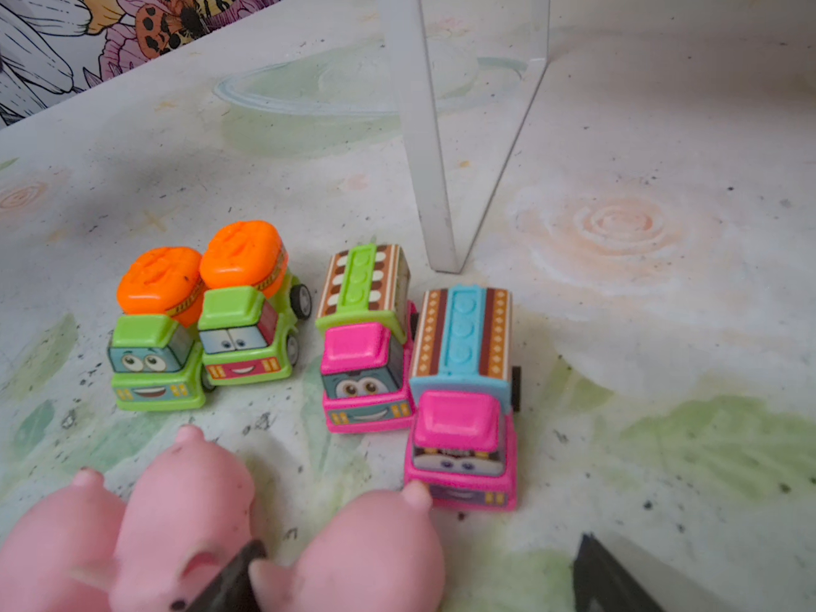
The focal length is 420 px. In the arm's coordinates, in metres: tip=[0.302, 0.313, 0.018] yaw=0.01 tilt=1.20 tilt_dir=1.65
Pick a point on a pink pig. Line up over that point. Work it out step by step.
Pink pig: pixel (348, 608)
Spot straight below the gripper: (417, 562)
Offset right in the image ≈ -0.012 m
Offset up in the image ≈ -0.010 m
Image right, in the arm's axes = (cos(yaw), sin(yaw)) = (cos(0.01), sin(0.01)) = (1.000, 0.010)
Image up, in the arm's axes = (-sin(yaw), cos(yaw)) = (-0.010, 1.000)
Move = offset right × image right + offset up × image up = -0.012 × (1.000, 0.010) + (-0.010) × (-0.010, 1.000) = (-0.012, -0.010) m
Target = tip + move = (0.302, 0.313) + (-0.012, -0.010) = (0.290, 0.303) m
Length of the move = √((-0.012)² + (-0.010)²) = 0.016 m
Already lined up (within 0.02 m)? 0.016 < 0.02, so yes
